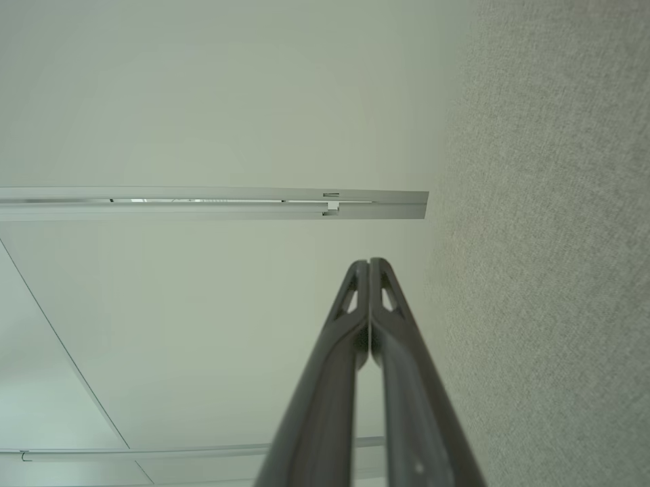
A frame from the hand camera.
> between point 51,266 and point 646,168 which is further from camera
Given point 51,266 and point 646,168, the farther one from the lens is point 51,266.
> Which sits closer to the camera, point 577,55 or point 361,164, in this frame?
Of point 577,55 and point 361,164, the shallower in depth is point 577,55.
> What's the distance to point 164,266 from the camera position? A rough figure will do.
The depth of point 164,266 is 859 mm.
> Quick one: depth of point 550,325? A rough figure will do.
From where the picture was taken, point 550,325 is about 171 mm away.
